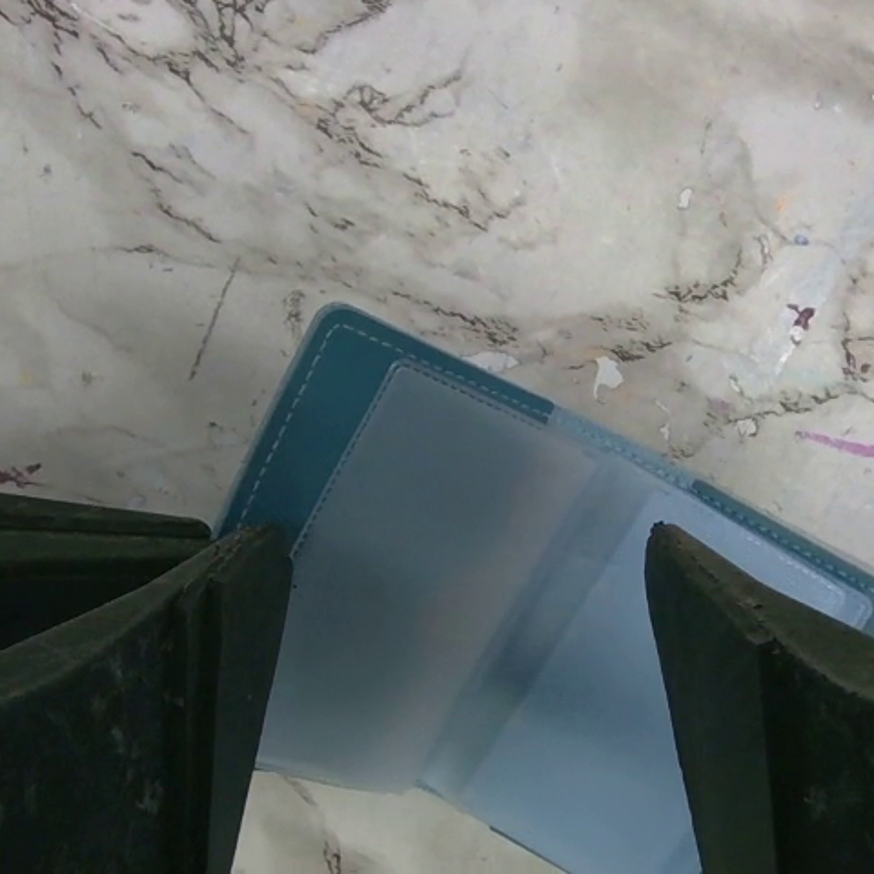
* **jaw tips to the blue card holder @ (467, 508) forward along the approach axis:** 0.009 m
